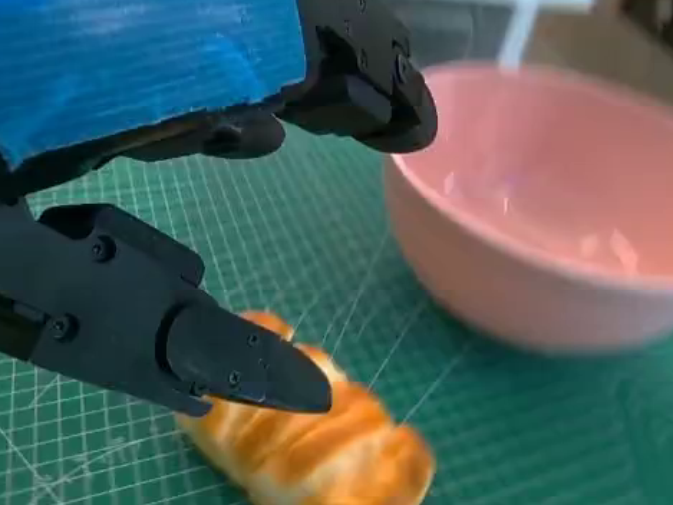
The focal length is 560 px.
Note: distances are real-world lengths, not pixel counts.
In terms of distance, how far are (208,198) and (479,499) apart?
22.6cm

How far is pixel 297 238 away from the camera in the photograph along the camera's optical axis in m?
0.33

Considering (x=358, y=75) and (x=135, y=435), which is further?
(x=135, y=435)

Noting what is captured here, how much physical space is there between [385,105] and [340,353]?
0.540 ft

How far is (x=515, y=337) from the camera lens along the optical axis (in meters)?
0.25

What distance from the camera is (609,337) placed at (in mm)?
231

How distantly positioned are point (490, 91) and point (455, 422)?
0.21 metres

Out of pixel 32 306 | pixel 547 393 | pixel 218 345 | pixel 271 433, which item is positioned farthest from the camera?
pixel 547 393

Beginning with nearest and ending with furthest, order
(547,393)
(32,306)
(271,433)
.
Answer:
(32,306) < (271,433) < (547,393)

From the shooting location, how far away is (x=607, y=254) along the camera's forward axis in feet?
1.12

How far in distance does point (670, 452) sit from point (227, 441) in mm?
199

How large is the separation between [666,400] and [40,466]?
0.28m

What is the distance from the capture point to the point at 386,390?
0.850ft

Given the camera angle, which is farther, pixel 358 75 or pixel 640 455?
pixel 640 455

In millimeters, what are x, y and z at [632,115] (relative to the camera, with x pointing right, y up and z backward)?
(180, 83, -345)

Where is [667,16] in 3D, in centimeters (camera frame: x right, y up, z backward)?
(152.5, 108.7, -260.2)

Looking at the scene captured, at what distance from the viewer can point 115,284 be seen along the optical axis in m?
0.09

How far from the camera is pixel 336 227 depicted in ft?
1.13

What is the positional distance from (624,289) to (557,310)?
26 mm

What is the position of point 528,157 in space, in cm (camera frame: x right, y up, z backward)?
(12.6, 6.3, -37.3)

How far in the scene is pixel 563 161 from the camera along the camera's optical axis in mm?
367

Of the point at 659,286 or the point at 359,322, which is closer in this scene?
the point at 659,286

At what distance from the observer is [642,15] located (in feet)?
9.05
